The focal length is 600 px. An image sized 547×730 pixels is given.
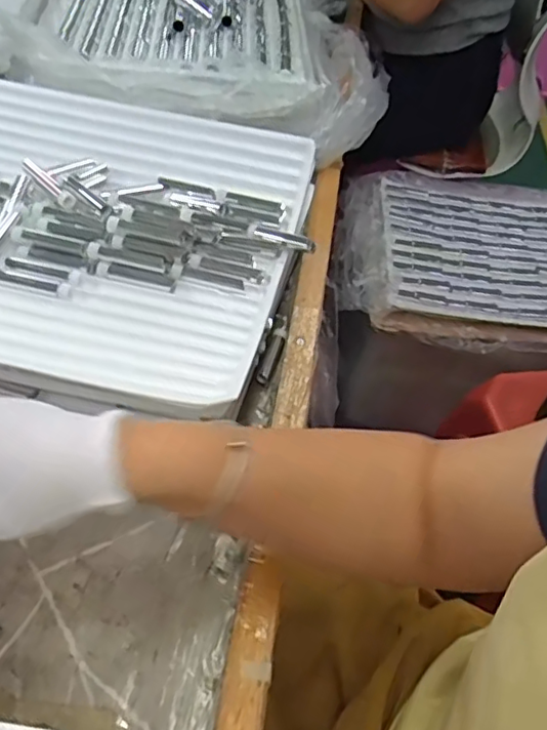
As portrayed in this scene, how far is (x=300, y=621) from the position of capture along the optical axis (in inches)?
19.96

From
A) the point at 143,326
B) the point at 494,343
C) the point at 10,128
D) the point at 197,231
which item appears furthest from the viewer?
the point at 494,343

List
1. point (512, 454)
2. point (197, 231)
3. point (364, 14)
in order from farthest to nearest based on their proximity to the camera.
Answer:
1. point (364, 14)
2. point (197, 231)
3. point (512, 454)

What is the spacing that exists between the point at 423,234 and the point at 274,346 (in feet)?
1.79

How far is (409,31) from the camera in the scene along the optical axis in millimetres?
1047

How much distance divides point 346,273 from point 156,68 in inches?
17.05

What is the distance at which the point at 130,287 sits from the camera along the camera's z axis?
485 mm

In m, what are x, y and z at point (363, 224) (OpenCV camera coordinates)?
(0.151, -0.238, 1.001)

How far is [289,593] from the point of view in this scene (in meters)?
0.51

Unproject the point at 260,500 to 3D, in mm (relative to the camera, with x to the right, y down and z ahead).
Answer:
(-7, 76, 346)

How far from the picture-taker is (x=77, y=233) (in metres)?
0.50

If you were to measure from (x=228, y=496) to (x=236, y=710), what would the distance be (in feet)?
0.45

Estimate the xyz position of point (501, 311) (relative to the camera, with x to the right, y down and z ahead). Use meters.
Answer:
(0.355, -0.084, 0.930)

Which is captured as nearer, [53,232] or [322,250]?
[53,232]

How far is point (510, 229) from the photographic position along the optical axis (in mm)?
1056

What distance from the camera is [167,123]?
1.939 feet

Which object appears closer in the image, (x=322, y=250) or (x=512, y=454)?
(x=512, y=454)

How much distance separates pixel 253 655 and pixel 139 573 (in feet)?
0.34

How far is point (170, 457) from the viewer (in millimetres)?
332

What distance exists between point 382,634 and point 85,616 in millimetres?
238

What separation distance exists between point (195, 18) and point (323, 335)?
0.45m

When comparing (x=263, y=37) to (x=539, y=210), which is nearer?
(x=263, y=37)

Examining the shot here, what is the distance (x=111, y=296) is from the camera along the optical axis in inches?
18.77
